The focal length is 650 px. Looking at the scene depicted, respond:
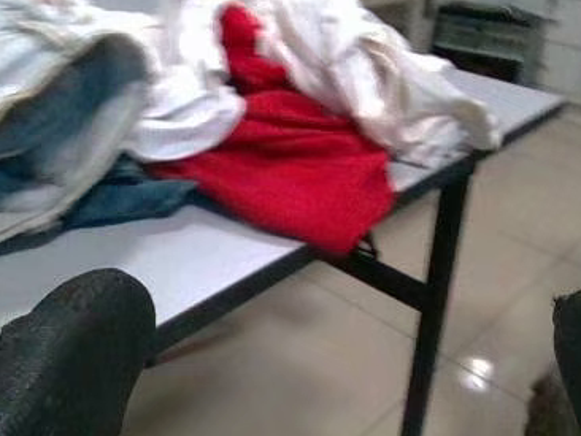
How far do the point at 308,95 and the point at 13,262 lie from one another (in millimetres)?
255

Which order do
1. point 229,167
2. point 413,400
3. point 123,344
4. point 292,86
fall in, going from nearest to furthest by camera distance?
1. point 123,344
2. point 229,167
3. point 292,86
4. point 413,400

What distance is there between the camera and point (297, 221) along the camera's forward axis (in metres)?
0.345

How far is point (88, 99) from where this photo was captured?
0.351 meters

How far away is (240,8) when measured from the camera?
0.523 metres

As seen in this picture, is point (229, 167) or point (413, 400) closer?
point (229, 167)

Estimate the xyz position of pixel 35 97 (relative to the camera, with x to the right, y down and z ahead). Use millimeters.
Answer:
(-130, -61, 335)

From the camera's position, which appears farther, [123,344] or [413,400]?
[413,400]

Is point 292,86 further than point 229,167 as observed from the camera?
Yes

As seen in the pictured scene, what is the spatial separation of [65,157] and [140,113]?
5.0cm

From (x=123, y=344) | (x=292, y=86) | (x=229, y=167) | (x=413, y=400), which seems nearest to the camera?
(x=123, y=344)

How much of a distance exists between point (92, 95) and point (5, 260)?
0.099 metres

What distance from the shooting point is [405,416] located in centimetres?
80.2

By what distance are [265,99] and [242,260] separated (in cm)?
16.2

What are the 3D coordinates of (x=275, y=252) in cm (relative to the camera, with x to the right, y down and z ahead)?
(-0.8, 1.9, 33.6)

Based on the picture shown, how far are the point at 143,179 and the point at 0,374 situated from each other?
0.318 metres

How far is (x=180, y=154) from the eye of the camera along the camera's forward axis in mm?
393

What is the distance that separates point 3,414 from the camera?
0.060 meters

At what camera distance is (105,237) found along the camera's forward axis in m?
0.339

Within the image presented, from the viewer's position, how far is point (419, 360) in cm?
75.8

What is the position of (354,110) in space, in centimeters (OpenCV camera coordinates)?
(4.4, -7.4, 45.1)

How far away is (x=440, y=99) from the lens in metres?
0.439

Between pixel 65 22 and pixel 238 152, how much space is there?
0.137 m
